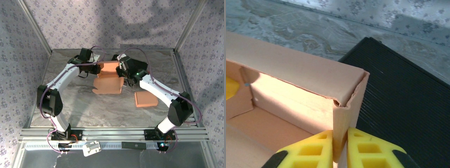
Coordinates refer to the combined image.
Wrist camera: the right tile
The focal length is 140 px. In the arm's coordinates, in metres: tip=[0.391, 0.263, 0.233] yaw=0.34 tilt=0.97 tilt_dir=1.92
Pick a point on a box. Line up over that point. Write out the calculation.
Box: at (296, 66)
Where the gripper would land: (340, 135)
Error right in the picture ≈ -0.026 m
Error up in the picture ≈ 0.037 m
Picture right, in the arm's axes = (cos(yaw), sin(yaw)) = (cos(0.34), sin(0.34)) = (0.943, 0.333)
Picture up, in the arm's axes = (-sin(yaw), cos(yaw)) = (-0.333, 0.943)
Move = error right × picture right + error up × picture up = -0.026 × (0.943, 0.333) + 0.037 × (-0.333, 0.943) = (-0.037, 0.026) m
New position = tip + move = (0.391, 0.263) + (-0.037, 0.026) = (0.354, 0.289) m
Length of the move = √((-0.037)² + 0.026²) = 0.045 m
Lined up to begin with (within 0.02 m)? 0.045 ≥ 0.02, so no
